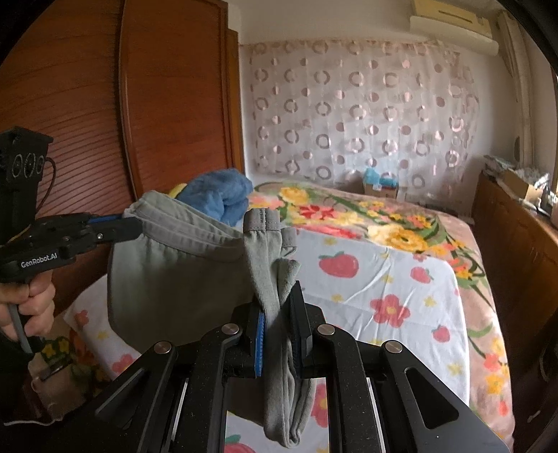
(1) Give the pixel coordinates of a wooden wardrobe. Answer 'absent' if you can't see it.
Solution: (103, 117)
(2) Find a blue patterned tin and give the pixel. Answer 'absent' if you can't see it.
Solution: absent
